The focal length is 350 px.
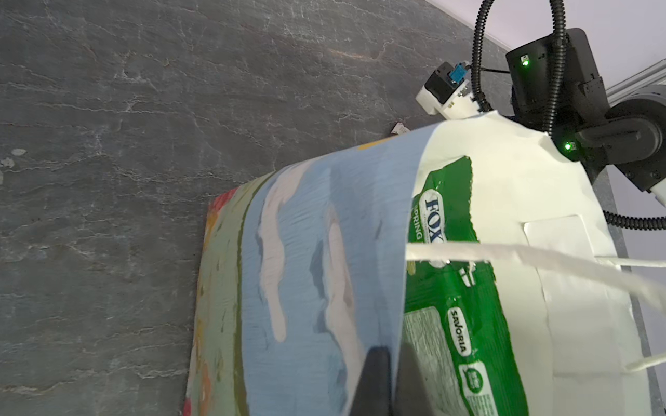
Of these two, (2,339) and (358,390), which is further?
(2,339)

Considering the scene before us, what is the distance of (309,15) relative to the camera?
45.4cm

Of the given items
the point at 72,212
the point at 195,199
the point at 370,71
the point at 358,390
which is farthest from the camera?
the point at 370,71

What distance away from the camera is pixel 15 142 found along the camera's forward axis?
0.305 m

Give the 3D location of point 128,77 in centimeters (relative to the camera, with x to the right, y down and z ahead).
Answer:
(-18.6, -11.6, 34.7)

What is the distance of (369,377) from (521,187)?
0.172 metres

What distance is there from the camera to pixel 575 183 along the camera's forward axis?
0.678 feet

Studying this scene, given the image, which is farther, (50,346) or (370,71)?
(370,71)

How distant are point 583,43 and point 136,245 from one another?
41.9cm

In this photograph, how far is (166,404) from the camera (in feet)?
1.003

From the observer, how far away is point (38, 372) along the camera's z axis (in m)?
0.283

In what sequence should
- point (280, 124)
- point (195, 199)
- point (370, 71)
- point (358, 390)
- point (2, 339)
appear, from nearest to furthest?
point (358, 390) < point (2, 339) < point (195, 199) < point (280, 124) < point (370, 71)

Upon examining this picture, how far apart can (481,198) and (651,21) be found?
741 millimetres

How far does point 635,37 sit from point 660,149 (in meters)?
0.617

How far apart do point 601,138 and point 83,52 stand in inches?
17.89

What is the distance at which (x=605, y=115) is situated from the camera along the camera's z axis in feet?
0.868

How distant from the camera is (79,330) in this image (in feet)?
0.971

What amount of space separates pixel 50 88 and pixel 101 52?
5.1cm

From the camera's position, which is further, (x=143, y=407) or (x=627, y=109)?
(x=143, y=407)

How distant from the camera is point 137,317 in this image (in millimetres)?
311

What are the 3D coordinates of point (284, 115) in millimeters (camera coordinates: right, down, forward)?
(-51, -100, 404)

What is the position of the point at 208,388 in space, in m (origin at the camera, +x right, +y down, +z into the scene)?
(-0.070, 0.097, 0.232)

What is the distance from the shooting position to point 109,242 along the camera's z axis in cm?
31.4
